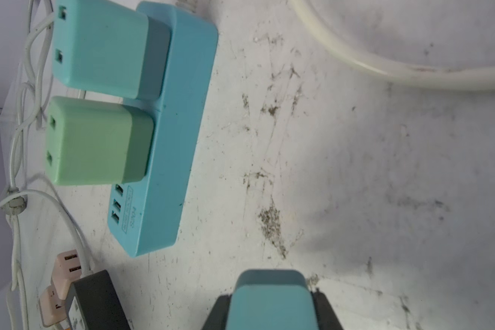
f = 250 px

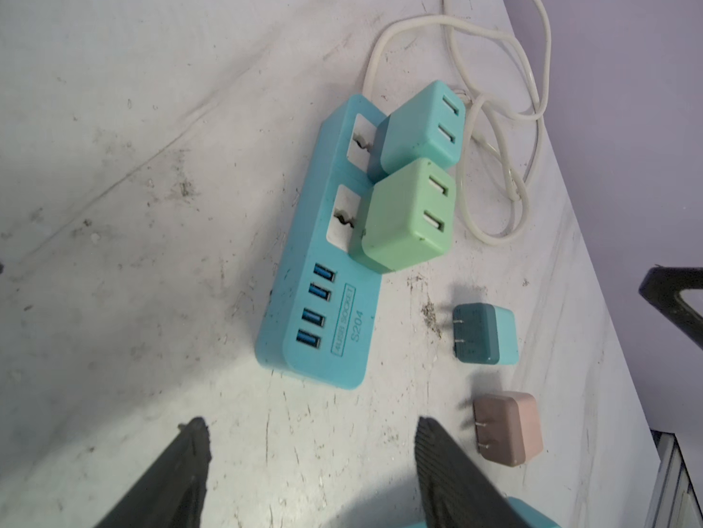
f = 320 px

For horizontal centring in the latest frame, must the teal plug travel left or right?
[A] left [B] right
A
